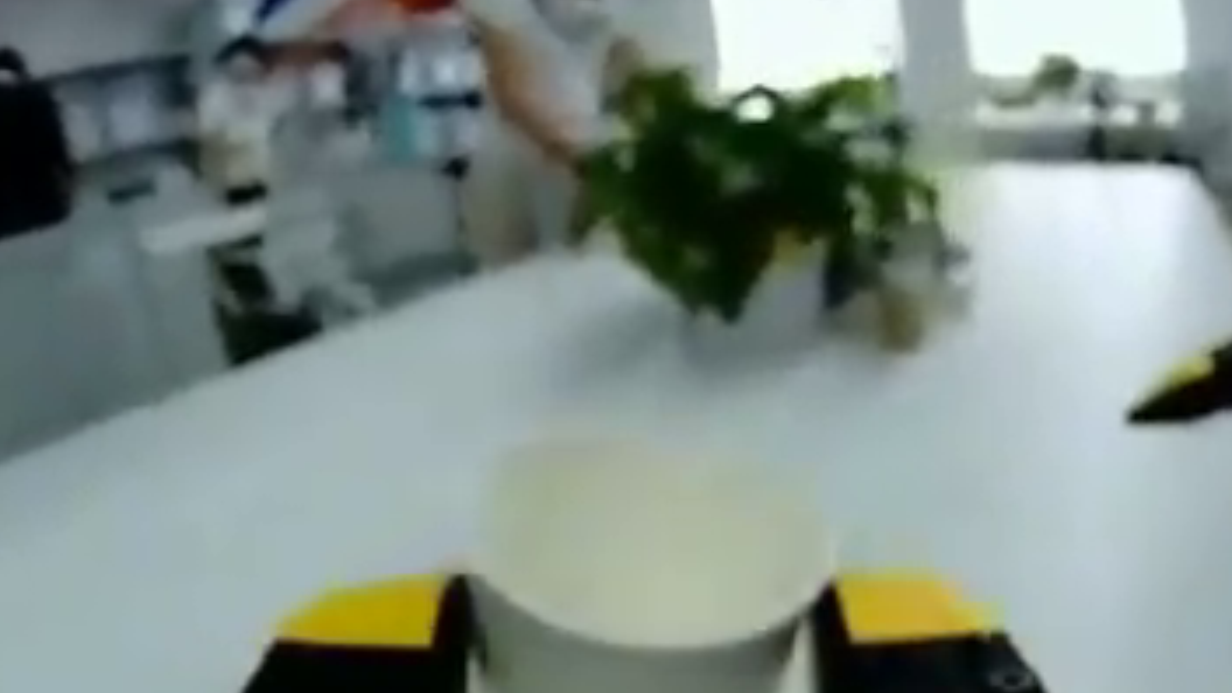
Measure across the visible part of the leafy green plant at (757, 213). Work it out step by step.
Real size: about 21.5 cm
Endpoints: (754, 293), (764, 90)
Size in the image = sqrt((764 - 754)^2 + (293 - 90)^2) = 203 px
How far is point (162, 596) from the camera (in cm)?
44.0
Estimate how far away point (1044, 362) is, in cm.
64.0
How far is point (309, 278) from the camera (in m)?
2.505
